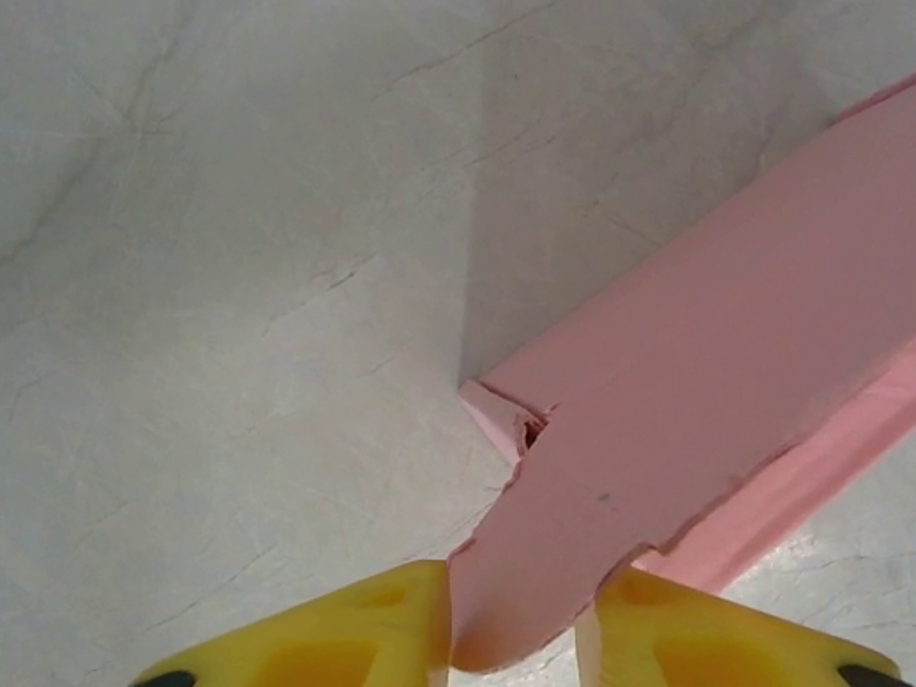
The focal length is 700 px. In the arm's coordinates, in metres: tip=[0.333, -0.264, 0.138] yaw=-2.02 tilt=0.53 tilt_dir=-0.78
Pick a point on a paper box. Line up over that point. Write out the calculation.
Paper box: at (782, 317)
Where the gripper would land: (512, 598)
Offset right in the picture ~ 0.039 m
Offset up in the picture ~ 0.038 m
Picture right, in the arm's axes = (cos(yaw), sin(yaw)) = (cos(-2.02), sin(-2.02)) = (-0.434, -0.901)
Picture up, in the arm's axes = (-sin(yaw), cos(yaw)) = (0.901, -0.434)
Move = offset right * picture right + offset up * picture up = 0.039 * (-0.434, -0.901) + 0.038 * (0.901, -0.434) = (0.017, -0.052) m
Target = tip + move = (0.333, -0.264) + (0.017, -0.052) = (0.350, -0.316) m
Distance to move = sqrt(0.017**2 + (-0.052)**2) = 0.055 m
Already lined up (within 0.02 m)? 0.055 >= 0.02, so no
